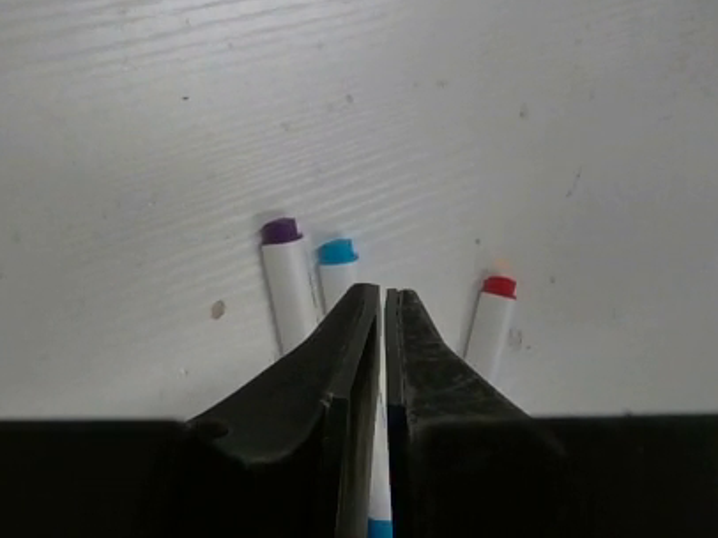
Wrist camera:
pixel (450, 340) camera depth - 244 millimetres
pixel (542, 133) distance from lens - 252 millimetres
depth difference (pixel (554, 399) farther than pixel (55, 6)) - 68 millimetres
